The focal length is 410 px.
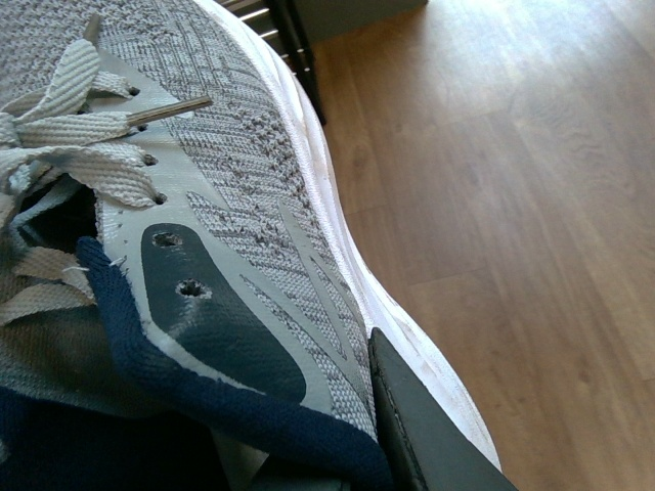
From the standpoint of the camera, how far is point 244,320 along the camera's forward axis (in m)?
0.064

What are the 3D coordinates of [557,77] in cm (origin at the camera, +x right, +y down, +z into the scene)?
(40.7, -30.8, 71.7)

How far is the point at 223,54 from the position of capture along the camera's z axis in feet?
0.410

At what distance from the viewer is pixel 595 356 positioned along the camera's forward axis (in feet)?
1.710

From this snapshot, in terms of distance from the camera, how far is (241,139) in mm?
105

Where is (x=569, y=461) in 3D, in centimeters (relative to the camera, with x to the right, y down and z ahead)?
(29.0, 25.4, 48.5)

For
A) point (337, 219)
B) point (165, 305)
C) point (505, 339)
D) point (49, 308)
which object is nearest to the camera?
point (165, 305)

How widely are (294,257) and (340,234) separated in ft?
0.152

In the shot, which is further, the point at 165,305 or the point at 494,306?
the point at 494,306

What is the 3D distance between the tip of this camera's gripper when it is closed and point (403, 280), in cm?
52.8

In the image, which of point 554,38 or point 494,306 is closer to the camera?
point 494,306

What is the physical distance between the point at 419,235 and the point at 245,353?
605 mm

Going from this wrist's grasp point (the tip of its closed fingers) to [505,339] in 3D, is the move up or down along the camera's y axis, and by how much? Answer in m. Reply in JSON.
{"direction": "down", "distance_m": 0.098}

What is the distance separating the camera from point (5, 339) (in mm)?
95

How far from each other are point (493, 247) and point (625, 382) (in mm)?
234

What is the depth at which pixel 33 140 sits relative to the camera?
0.085 metres

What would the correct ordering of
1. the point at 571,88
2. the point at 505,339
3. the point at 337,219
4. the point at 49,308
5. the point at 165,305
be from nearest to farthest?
1. the point at 165,305
2. the point at 49,308
3. the point at 337,219
4. the point at 505,339
5. the point at 571,88

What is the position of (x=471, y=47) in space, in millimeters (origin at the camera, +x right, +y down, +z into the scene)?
(283, -402, 799)

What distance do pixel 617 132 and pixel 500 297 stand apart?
338 millimetres

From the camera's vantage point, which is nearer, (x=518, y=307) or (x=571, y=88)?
(x=518, y=307)

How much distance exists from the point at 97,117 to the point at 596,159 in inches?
28.44

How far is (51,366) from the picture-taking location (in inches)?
3.99

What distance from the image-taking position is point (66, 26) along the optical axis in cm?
12.4

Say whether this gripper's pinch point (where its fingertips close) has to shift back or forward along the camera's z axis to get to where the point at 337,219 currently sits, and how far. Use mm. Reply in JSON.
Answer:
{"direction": "forward", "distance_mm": 34}

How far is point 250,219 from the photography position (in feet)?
0.278

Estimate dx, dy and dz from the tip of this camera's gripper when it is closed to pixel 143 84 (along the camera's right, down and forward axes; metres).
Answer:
(-0.056, -0.066, 0.006)

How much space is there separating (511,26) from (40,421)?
95.9cm
